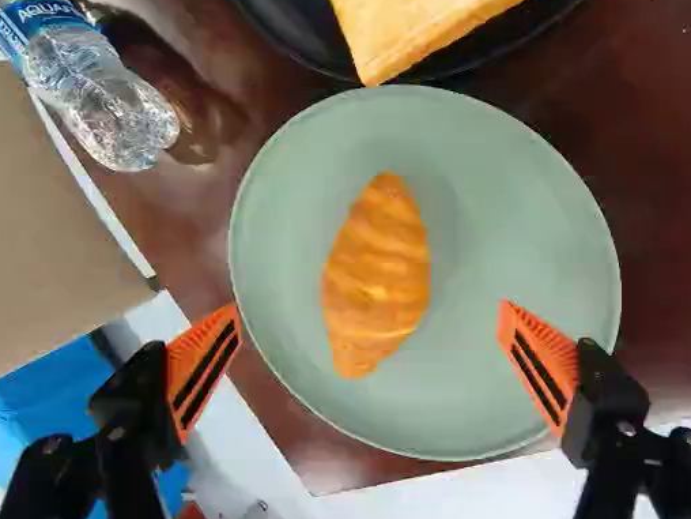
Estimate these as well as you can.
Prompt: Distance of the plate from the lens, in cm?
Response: 18.5 cm

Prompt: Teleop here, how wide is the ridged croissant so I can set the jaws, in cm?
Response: 6.6 cm

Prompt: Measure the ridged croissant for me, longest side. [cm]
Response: 12.7 cm

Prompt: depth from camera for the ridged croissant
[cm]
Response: 18.5 cm

